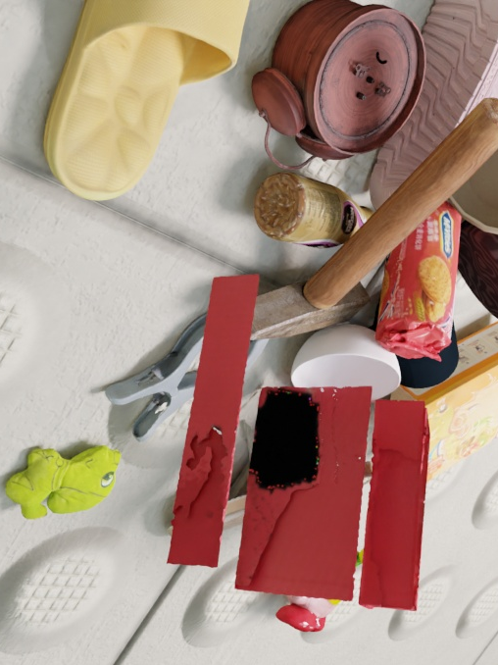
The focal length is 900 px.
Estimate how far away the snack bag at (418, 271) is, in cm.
90.9
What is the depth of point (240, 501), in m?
0.988
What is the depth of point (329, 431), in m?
1.053
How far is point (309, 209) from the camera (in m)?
0.804
